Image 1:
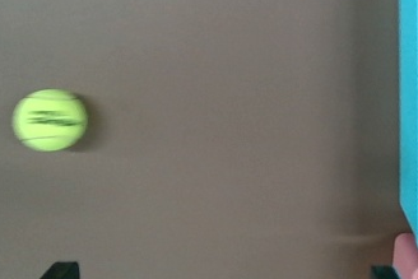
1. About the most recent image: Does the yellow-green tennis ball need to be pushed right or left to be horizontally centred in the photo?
Right
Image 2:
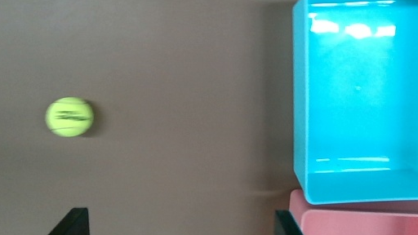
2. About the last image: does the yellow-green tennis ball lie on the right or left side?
Left
